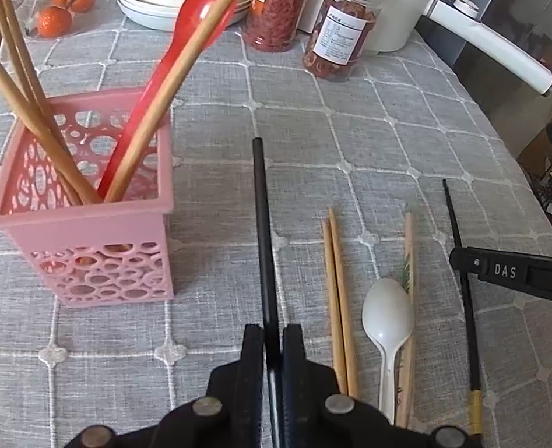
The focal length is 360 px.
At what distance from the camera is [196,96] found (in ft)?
1.001

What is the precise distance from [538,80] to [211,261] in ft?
1.584

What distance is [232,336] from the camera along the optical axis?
0.203 metres

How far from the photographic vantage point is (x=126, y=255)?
5.95 inches

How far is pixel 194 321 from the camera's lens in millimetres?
202

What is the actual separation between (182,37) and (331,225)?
165 mm

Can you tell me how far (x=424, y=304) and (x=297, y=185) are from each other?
0.132 m

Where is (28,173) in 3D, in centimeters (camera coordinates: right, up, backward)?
(-11.4, 2.5, -13.6)

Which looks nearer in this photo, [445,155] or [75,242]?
[75,242]

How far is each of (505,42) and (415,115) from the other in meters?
0.192

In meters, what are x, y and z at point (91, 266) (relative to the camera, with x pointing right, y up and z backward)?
(-0.087, -0.019, -0.152)

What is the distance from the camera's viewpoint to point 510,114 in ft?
3.708

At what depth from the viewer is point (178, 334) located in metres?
0.195

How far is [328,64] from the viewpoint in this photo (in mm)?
352

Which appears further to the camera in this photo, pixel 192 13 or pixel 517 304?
pixel 517 304

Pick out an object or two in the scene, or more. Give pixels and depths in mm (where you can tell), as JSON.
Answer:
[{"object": "long handle", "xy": [486, 37], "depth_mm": 366}, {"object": "black chopstick", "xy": [263, 224], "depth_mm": 156}, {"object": "pink perforated holder", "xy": [95, 229], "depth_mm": 130}, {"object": "red spoon", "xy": [177, 55]}, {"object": "white spoon", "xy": [388, 323], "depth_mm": 215}]

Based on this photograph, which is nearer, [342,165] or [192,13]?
[192,13]

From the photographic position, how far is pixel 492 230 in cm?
30.4
